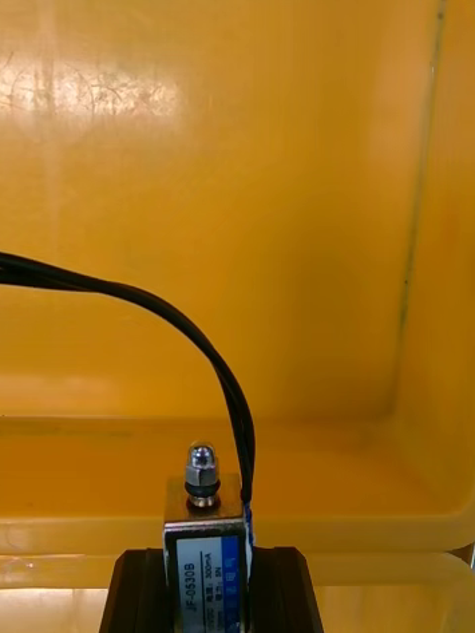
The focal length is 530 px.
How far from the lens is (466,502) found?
189mm

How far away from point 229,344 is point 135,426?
0.06 metres

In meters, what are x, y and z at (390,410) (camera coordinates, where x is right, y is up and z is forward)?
(0.070, -0.043, 0.247)

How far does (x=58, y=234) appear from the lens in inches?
8.36

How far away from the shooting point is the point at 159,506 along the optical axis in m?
0.18

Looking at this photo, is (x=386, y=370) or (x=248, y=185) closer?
(x=248, y=185)

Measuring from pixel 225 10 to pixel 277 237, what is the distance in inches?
3.51

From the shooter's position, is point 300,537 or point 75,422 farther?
point 75,422

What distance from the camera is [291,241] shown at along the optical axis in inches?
8.80

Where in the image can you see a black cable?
(106, 292)

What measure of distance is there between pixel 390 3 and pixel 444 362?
0.459ft

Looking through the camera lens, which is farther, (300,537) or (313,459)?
(313,459)

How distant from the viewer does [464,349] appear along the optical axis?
0.632ft

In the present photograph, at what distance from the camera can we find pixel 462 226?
7.65 inches

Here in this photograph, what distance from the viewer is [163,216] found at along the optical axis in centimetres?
21.5

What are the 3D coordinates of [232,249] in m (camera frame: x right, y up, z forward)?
(-0.002, 0.028, 0.222)

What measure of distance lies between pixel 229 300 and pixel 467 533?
12.6 centimetres

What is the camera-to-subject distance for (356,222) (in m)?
0.22
